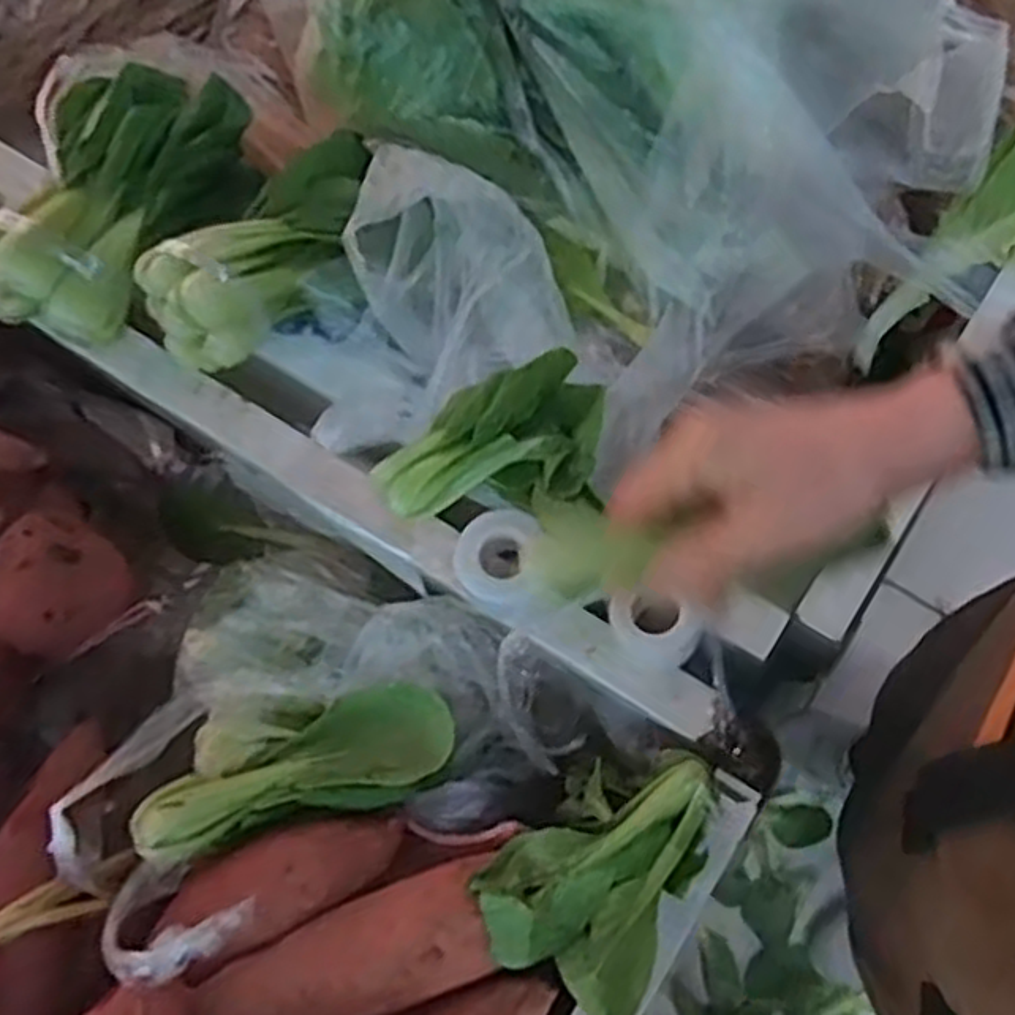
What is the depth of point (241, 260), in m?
0.55
